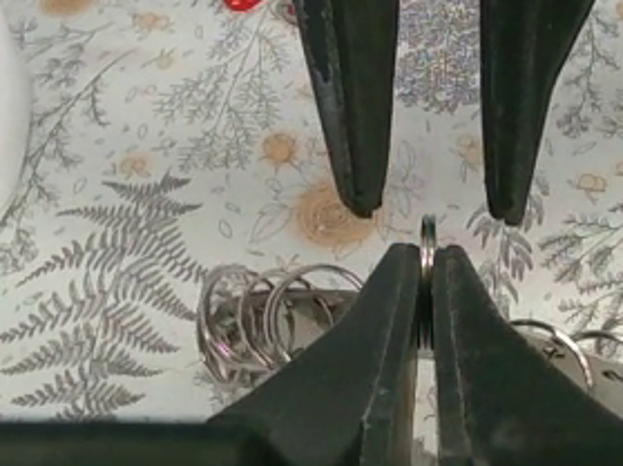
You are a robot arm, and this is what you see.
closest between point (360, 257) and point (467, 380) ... point (467, 380)
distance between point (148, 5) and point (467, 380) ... 0.518 m
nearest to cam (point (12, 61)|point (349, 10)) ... point (349, 10)
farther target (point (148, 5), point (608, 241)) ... point (148, 5)
